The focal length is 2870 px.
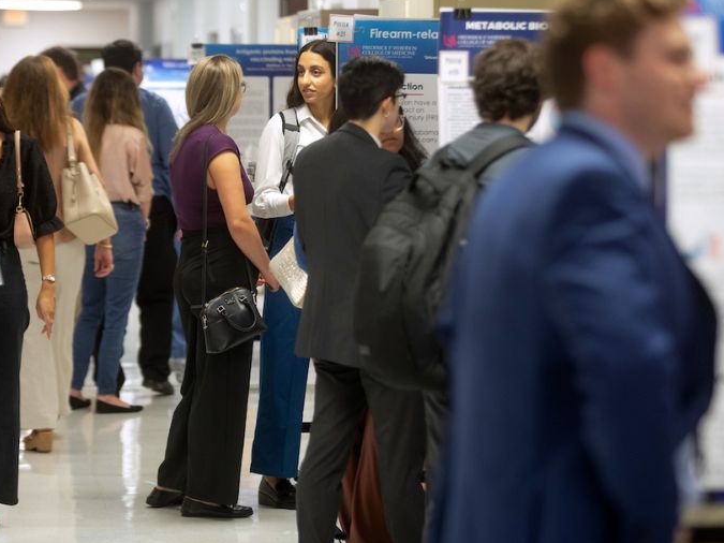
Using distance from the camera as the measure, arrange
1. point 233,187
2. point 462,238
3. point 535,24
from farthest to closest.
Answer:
point 233,187 > point 535,24 > point 462,238

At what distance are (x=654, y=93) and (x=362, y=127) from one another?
4173 mm

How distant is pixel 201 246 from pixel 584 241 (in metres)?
6.52

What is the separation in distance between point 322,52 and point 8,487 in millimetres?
1878

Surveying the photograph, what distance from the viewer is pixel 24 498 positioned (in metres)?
11.0

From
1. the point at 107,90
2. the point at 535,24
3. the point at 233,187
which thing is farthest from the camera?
the point at 107,90

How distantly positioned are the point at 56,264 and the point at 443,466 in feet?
28.4

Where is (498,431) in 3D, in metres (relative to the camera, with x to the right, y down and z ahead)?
(0.17, 0.20, 3.59)

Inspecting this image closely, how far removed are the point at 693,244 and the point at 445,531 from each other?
0.76 metres

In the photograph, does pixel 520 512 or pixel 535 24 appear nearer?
pixel 520 512

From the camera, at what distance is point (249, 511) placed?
1041cm

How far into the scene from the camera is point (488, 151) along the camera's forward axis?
21.0 ft

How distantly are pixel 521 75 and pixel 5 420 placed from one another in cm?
366

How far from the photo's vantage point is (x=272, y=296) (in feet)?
33.8

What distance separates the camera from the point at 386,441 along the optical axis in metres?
7.75

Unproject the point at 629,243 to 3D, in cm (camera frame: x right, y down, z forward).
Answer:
(32, -3, 344)

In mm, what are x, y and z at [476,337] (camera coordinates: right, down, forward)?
(146, 84, 3639)

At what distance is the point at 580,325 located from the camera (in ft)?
11.1

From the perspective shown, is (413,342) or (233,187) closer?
(413,342)

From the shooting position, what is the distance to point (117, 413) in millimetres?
14538

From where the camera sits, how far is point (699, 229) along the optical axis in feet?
14.8

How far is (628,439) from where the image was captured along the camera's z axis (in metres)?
3.40

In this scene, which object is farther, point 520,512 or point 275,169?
point 275,169
